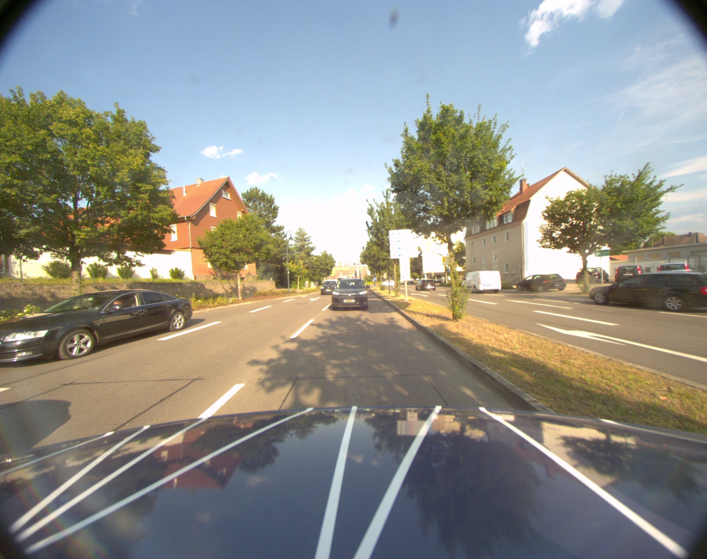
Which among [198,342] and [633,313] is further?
[633,313]

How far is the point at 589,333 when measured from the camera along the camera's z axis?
21.8ft

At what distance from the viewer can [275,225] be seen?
1505 inches

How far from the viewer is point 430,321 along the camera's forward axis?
8.54 m

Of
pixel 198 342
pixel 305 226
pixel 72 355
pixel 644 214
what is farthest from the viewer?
pixel 305 226

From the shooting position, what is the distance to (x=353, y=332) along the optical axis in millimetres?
7847

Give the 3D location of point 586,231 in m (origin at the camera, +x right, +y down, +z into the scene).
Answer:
(16.99, -3.71, 18.19)

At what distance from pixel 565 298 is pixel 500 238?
16938 mm

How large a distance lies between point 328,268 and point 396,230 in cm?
2724

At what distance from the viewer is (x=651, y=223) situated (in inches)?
531

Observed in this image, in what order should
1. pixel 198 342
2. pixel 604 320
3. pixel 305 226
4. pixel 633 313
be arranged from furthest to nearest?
pixel 305 226
pixel 633 313
pixel 604 320
pixel 198 342

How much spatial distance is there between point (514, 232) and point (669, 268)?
39.4 ft

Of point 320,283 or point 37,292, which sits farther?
point 320,283

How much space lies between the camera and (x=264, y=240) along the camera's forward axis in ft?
64.4

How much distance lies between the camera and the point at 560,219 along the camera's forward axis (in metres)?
17.0

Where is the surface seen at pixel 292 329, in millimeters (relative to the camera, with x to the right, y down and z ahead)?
(-2147, 1626, 8596)

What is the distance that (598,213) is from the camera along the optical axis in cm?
1487

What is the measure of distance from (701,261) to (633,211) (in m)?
12.5

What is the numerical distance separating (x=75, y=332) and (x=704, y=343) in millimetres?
13861

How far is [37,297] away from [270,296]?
1404cm

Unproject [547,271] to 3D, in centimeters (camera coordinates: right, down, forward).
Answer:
(2062, -114, 2666)

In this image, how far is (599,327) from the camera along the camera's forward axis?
7.39 meters

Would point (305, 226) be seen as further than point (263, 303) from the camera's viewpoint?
Yes
